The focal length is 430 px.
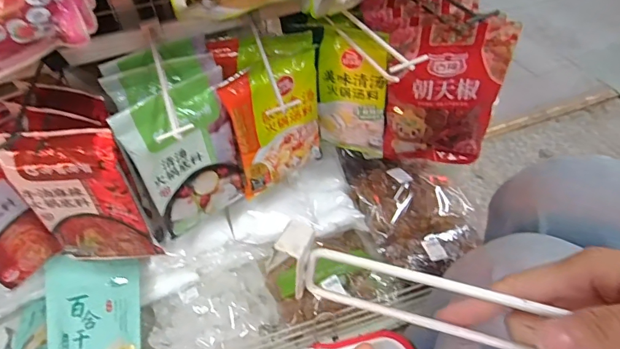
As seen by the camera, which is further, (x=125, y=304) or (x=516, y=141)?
(x=516, y=141)

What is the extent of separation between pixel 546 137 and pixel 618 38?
594 mm

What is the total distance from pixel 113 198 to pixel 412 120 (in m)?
0.45

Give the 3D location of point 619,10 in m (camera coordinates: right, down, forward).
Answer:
(1.110, -0.590, 1.624)

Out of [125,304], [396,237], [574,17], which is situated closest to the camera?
[125,304]

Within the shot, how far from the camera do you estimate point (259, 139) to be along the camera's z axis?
0.63 m

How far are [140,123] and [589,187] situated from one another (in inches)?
19.75

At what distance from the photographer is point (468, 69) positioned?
24.27 inches

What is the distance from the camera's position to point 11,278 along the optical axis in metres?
0.59

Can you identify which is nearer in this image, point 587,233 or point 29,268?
point 587,233

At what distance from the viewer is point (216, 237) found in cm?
70.8

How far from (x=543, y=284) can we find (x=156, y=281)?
2.082ft

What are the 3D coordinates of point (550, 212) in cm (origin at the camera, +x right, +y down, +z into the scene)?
(24.8, 4.0, 46.2)

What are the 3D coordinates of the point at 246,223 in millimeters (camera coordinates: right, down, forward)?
(-111, 85, 737)

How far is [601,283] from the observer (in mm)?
229

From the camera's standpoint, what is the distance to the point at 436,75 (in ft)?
2.06

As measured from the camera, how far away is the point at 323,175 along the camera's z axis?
836mm

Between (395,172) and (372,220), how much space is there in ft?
0.32

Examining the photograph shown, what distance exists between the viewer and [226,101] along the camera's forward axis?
55.9 cm

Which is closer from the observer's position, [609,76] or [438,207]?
[438,207]

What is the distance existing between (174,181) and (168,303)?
0.24 m

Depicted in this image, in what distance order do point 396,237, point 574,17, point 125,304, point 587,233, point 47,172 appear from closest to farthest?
point 587,233 < point 47,172 < point 125,304 < point 396,237 < point 574,17

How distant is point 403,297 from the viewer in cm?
69.7
